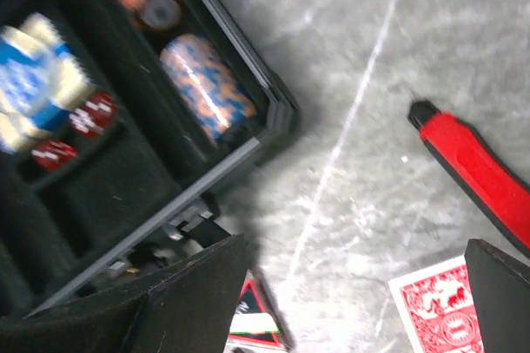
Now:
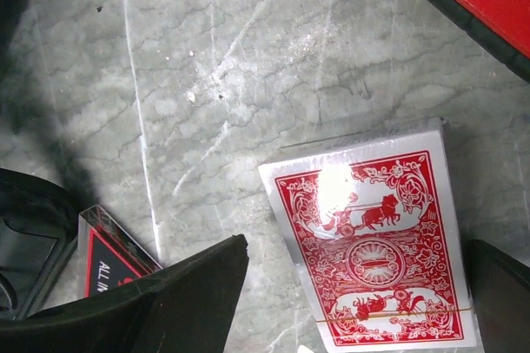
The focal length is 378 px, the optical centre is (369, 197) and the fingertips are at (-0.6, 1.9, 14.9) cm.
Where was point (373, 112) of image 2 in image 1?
[438, 247]
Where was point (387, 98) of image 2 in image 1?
[446, 242]
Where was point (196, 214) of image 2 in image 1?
[317, 284]
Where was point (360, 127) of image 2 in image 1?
[429, 253]
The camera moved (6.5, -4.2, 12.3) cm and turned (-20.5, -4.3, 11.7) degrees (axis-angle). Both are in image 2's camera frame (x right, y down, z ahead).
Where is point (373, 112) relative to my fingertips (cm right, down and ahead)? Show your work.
In image 1: (438, 247)
Lens distortion: small
Corrected for the turn = (438, 247) rotated by (20.5, 4.3, -11.7) degrees = (465, 92)
Disparity in x = 465 − 373 = 92 px
Pixels from centre = 465 − 369 = 96 px
Depth = (focal length × move right − pixels from centre × move ahead) ÷ disparity = (378 × 6.5 − 96 × 12.3) ÷ 92 = (2457 − 1180.8) ÷ 92 = 1276.2 ÷ 92 = 13.9 cm
Right of the camera = (x − centre x) × depth ÷ focal length = (373 − 369) × 13.9 ÷ 378 = 0.1 cm
Down from the camera = (y − centre y) × depth ÷ focal length = (112 − 197) × 13.9 ÷ 378 = -3.1 cm
Offset = (right, down, depth) − fingertips = (0.1, -3.1, 13.9) − (-0.6, 1.9, 14.9) = (0.7, -5.0, -1.0) cm
Between the fingers? no
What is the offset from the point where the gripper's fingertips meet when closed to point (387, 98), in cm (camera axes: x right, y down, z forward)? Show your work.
In image 1: (446, 242)
Lens distortion: small
Corrected for the turn = (446, 242) rotated by (20.5, 4.3, -11.7) degrees = (473, 84)
Disparity in x = 473 − 387 = 86 px
Pixels from centre = 473 − 369 = 104 px
Depth = (focal length × move right − pixels from centre × move ahead) ÷ disparity = (378 × 6.5 − 104 × 12.3) ÷ 86 = (2457 − 1279.2) ÷ 86 = 1177.8 ÷ 86 = 13.7 cm
Right of the camera = (x − centre x) × depth ÷ focal length = (387 − 369) × 13.7 ÷ 378 = 0.7 cm
Down from the camera = (y − centre y) × depth ÷ focal length = (98 − 197) × 13.7 ÷ 378 = -3.6 cm
Offset = (right, down, depth) − fingertips = (0.7, -3.6, 13.7) − (-0.6, 1.9, 14.9) = (1.3, -5.5, -1.2) cm
Between the fingers? no
